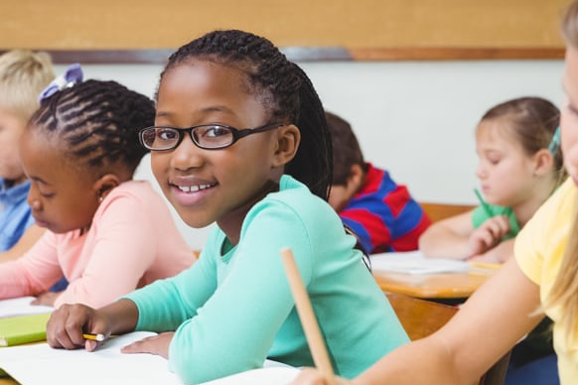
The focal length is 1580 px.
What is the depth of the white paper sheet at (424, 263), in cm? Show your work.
Opposite edges: (370, 262), (467, 263)
Actual size across the view ≈ 15.4 cm
Apparent size = √((467 − 370)² + (263 − 262)²) = 97 px
Distance = focal length × actual size ÷ apparent size = 1580 × 15.4 ÷ 97 = 250.8 cm
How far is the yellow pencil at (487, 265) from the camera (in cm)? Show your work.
Opposite edges: (468, 262), (501, 265)
Actual size across the view ≈ 5.2 cm
Apparent size = √((501 − 468)² + (265 − 262)²) = 33 px
Distance = focal length × actual size ÷ apparent size = 1580 × 5.2 ÷ 33 = 249.0 cm
